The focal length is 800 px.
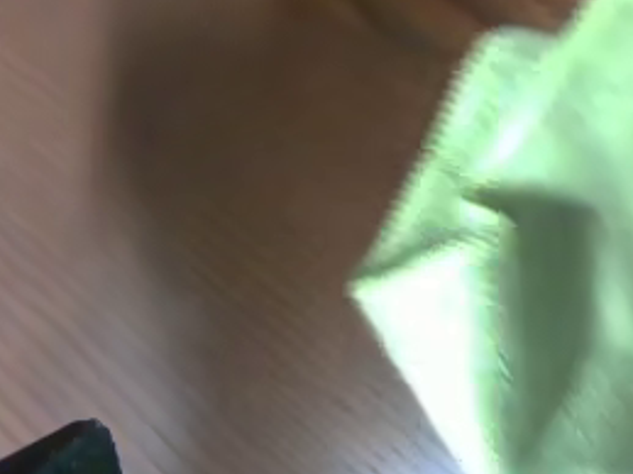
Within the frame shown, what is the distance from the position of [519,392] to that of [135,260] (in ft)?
0.470

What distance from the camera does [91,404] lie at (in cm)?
26.5

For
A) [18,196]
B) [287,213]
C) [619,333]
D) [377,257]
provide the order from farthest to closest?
[18,196] → [287,213] → [377,257] → [619,333]

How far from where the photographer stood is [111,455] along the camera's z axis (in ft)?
0.350

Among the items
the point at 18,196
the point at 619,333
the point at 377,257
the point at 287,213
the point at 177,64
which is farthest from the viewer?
the point at 18,196

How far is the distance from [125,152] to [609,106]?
166mm

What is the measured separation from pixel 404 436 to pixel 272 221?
7.4 cm

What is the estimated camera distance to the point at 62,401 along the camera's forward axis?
270 mm

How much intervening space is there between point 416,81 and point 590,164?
0.077 meters

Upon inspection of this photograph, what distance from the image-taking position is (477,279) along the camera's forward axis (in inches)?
6.32

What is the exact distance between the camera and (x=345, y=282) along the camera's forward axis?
23.0cm

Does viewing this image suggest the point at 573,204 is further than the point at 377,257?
No

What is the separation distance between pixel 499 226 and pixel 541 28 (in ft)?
0.259

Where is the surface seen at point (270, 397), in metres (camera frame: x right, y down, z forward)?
(-0.012, 0.045, 0.237)

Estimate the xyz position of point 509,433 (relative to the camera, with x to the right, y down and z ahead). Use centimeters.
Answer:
(4.0, 4.1, 16.2)

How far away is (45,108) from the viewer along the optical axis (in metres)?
0.292

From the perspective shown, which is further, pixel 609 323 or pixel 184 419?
pixel 184 419

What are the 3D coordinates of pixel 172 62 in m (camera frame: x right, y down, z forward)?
(-0.045, -0.057, 0.270)

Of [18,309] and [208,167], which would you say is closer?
[208,167]

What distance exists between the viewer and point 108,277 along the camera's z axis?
0.269 m

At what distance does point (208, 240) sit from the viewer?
0.831 feet

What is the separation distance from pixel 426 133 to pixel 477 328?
79mm

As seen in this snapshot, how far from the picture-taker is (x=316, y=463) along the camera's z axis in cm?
22.7
